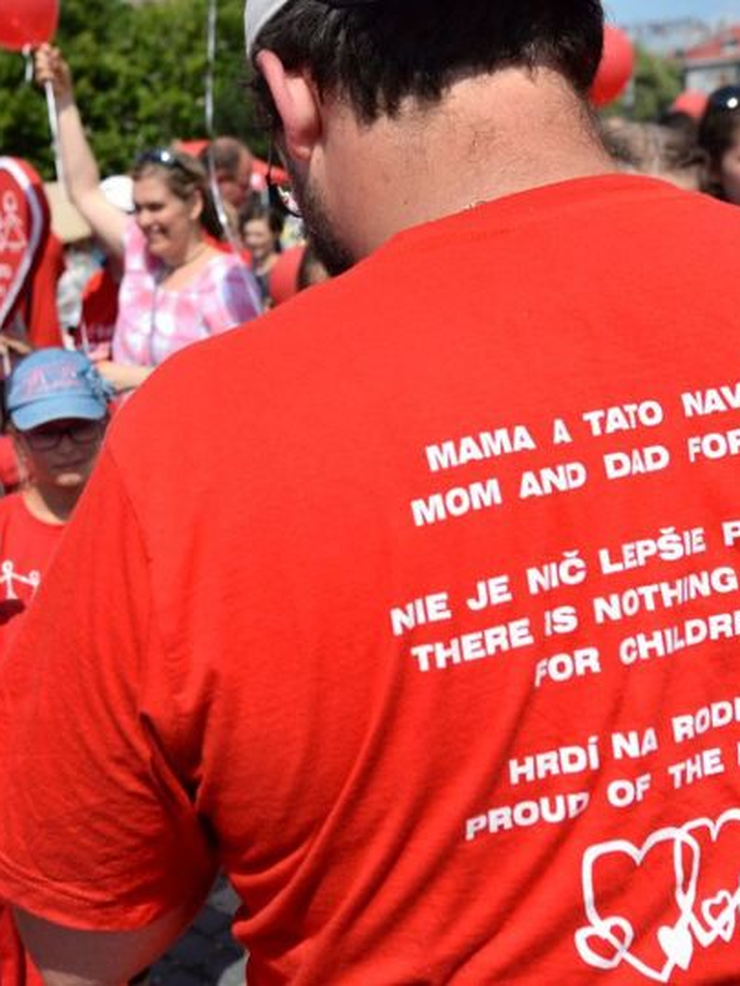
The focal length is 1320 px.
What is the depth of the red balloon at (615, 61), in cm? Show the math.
Edge pixels: (620, 27), (602, 108)
Actual span ≈ 33.8 cm
Span in pixels = √((620 − 602)² + (108 − 27)²) = 83 px
Depth = focal length × actual span ÷ span in pixels = 1320 × 33.8 ÷ 83 = 537.5 cm
